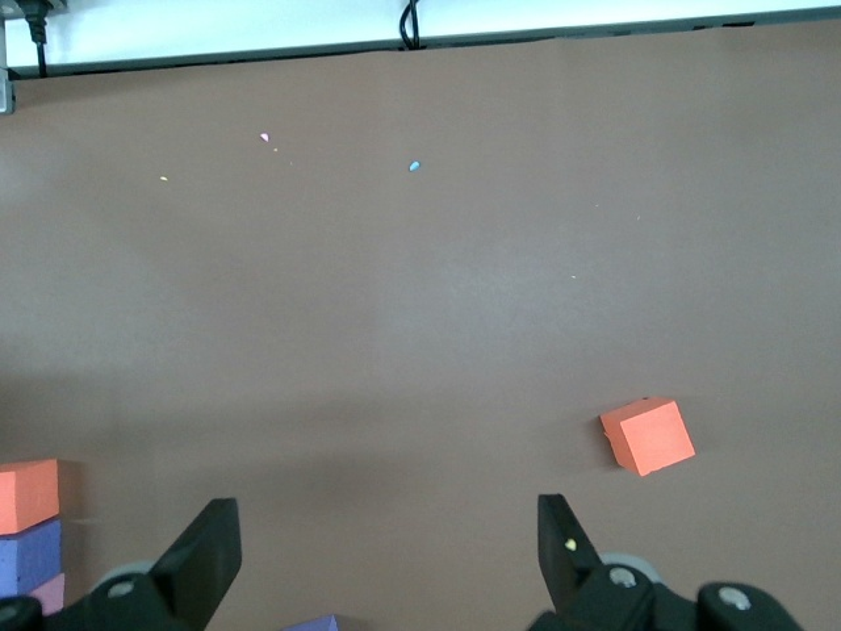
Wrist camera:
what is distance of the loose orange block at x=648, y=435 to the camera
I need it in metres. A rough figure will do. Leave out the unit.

0.51

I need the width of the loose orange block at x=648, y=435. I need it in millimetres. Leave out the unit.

79

